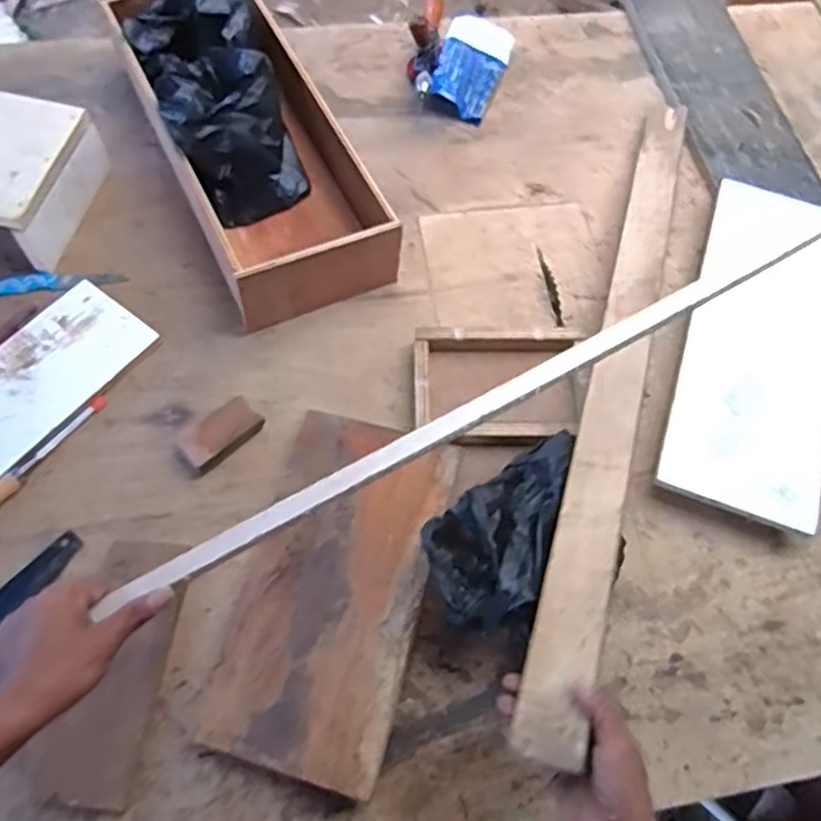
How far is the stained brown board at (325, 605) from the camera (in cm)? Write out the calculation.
Opposite edges: (391, 429), (277, 771)
Real span ≈ 38.2 cm
Apparent span = √((391 − 277)² + (771 − 429)²) = 360 px
Focal length ≈ 680 px
Depth = focal length × real span ÷ apparent span = 680 × 38.2 ÷ 360 = 72.2 cm
